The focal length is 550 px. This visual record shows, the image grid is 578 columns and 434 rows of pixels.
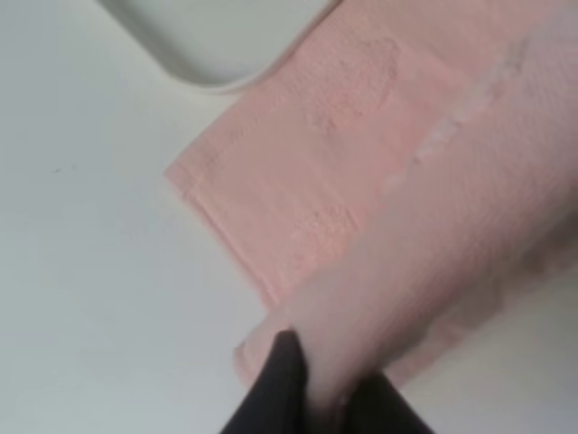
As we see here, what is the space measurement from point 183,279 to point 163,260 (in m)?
0.01

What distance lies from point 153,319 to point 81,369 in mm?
35

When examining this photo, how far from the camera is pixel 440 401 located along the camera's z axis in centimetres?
17.6

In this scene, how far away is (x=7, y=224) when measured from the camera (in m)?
0.21

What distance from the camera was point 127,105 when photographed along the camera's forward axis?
8.17 inches

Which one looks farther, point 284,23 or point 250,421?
point 284,23

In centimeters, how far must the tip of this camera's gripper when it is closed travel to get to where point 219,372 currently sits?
8.0

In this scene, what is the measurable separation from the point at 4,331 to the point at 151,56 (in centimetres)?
11.9

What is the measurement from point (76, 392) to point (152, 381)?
0.104ft

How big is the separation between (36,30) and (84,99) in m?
0.04

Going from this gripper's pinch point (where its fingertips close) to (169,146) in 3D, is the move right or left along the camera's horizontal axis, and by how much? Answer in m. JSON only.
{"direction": "left", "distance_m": 0.050}

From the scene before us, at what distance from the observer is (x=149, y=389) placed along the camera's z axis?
0.20 m

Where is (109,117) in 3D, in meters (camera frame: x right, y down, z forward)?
(-0.070, -0.039, 0.209)

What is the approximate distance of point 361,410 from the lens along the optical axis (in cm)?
8.9

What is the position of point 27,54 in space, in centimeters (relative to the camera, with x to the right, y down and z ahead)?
(-10.7, -6.6, 22.1)

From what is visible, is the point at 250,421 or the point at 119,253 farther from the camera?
the point at 119,253

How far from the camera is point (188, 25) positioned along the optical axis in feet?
0.68

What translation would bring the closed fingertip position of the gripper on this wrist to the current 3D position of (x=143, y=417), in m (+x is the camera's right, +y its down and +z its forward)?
(-0.058, 0.041, 0.075)

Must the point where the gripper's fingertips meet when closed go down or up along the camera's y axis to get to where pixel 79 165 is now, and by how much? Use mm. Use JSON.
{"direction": "up", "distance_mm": 51}

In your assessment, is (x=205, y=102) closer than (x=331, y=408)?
No

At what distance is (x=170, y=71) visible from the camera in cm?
20.7

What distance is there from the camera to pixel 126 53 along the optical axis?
209 mm

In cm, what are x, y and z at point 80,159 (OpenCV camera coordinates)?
(-8.2, -2.3, 21.1)

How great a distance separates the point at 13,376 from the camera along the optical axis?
0.21 m

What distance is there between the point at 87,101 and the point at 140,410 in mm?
117
